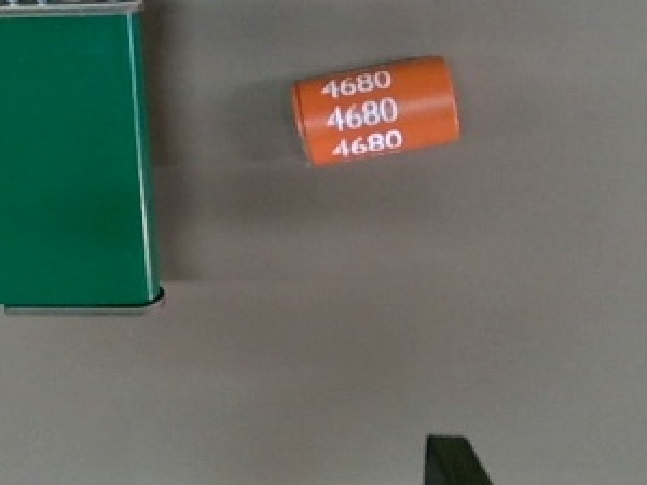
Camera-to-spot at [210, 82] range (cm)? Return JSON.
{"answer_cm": 44.8}
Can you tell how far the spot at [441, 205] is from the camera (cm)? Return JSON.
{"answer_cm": 48.5}
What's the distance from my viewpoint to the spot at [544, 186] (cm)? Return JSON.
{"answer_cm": 48.1}
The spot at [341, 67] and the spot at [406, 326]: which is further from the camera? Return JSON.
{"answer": "spot at [406, 326]"}
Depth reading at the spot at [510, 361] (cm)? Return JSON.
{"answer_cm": 53.1}
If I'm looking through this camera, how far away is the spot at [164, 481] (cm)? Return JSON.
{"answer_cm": 56.9}
